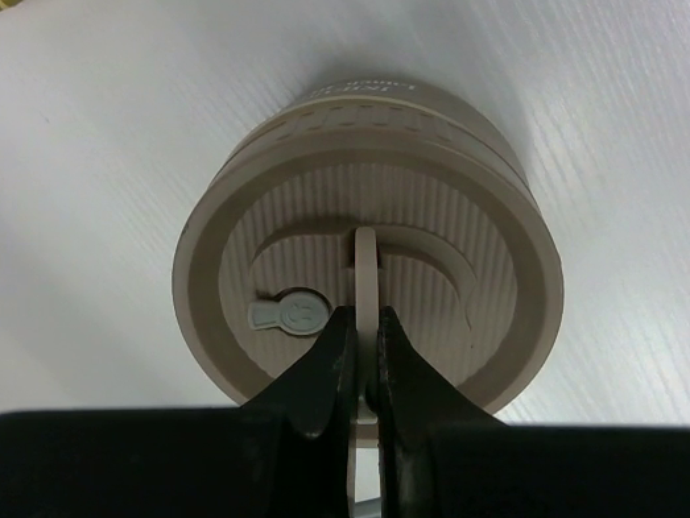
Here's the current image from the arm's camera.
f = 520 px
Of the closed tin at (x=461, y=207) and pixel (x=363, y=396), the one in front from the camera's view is pixel (x=363, y=396).
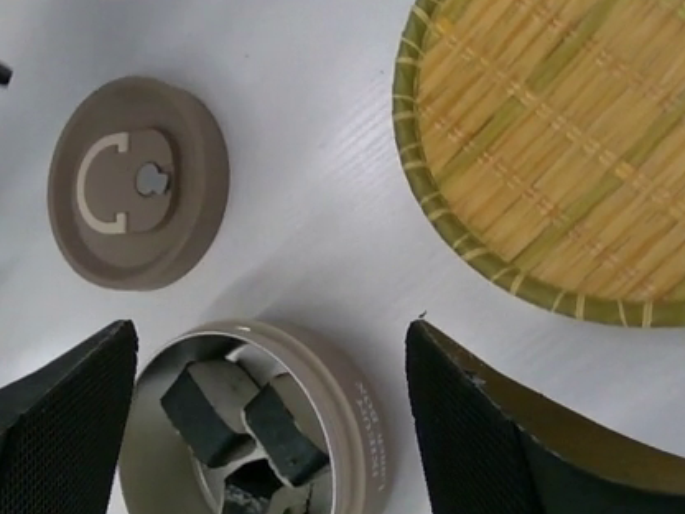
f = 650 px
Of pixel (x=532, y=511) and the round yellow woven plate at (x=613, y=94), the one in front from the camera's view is pixel (x=532, y=511).
